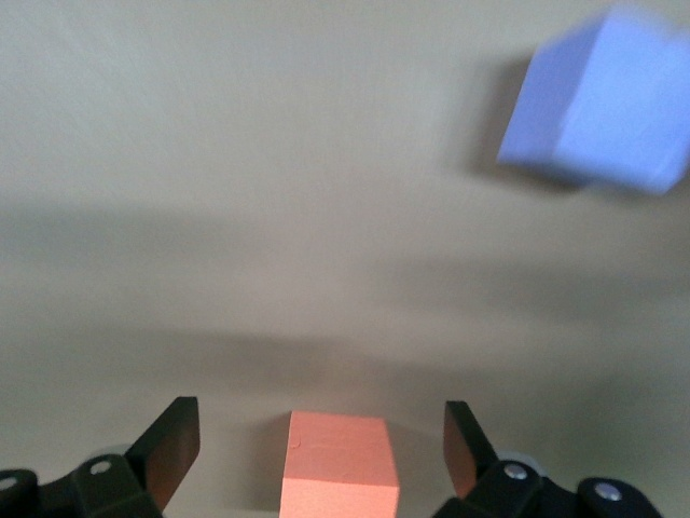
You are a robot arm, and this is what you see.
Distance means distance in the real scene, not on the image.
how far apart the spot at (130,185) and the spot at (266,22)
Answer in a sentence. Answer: I'd say 111 millimetres.
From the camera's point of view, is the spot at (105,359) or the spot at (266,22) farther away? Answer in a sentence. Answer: The spot at (105,359) is further.
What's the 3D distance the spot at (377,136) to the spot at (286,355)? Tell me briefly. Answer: approx 137 millimetres
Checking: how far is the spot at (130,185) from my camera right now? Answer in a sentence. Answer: Its depth is about 223 millimetres.
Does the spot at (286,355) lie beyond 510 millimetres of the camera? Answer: Nope
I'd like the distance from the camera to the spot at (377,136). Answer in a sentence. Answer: It's roughly 225 millimetres from the lens.
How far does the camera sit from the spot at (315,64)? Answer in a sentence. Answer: Its depth is about 215 millimetres.
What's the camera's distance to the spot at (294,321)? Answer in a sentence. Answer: I'd say 246 millimetres.
